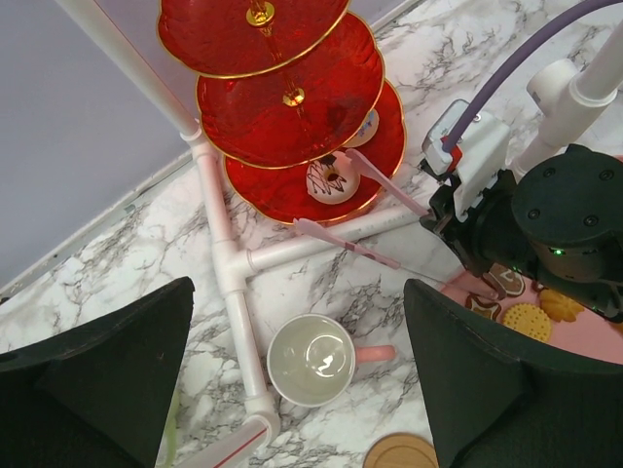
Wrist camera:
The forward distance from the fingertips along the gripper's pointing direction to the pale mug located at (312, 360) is 9.6 centimetres.
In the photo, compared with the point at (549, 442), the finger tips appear higher.
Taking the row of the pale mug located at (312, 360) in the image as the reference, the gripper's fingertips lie above it.
